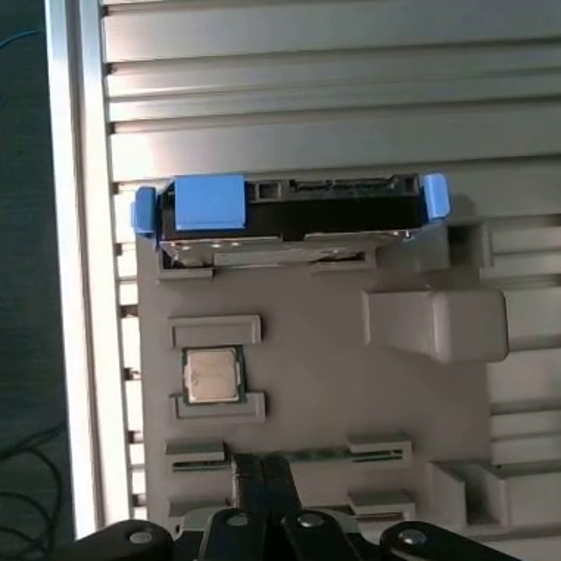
With the gripper opened to 0.082m, will the processor chip fit between the fingers?
yep

